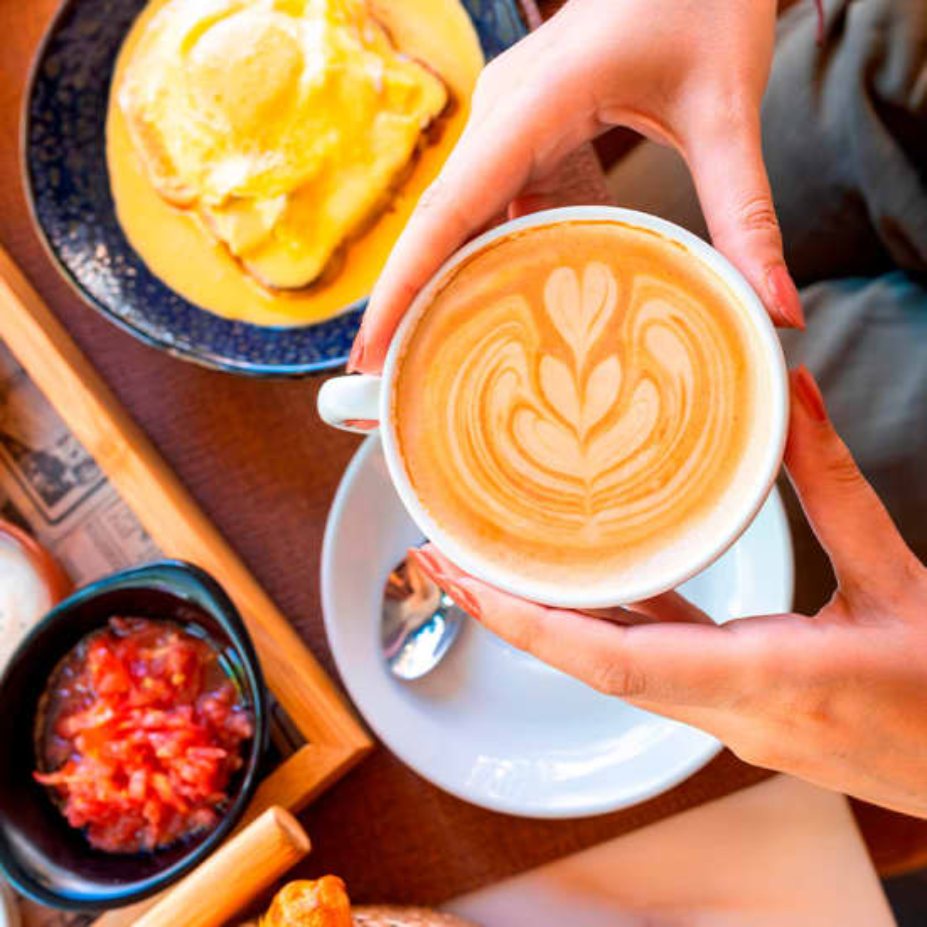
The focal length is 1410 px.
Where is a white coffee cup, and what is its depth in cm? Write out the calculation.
Position in the image: (690, 560)
Edges: (319, 412), (784, 428)
Apparent size = √((784 - 319)² + (428 - 412)²) = 465 px
Physical size ≈ 12.5 cm
Distance from the camera = focal length · physical size / apparent size = 1410 · 12.5 / 465 = 37.9 cm
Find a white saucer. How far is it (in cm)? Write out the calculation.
Position in the image: (508, 690)
Edges: (326, 629), (720, 747)
Apparent size = √((720 - 326)² + (747 - 629)²) = 411 px
Physical size ≈ 13.7 cm
Distance from the camera = focal length · physical size / apparent size = 1410 · 13.7 / 411 = 47.0 cm
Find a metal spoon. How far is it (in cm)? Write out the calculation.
Position in the image: (417, 622)
Edges: (410, 558), (418, 678)
Apparent size = √((418 - 410)² + (678 - 558)²) = 120 px
Physical size ≈ 4.1 cm
Distance from the camera = focal length · physical size / apparent size = 1410 · 4.1 / 120 = 48.2 cm
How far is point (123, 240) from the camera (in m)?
0.481
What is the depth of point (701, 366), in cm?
38.3
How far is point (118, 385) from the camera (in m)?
0.492
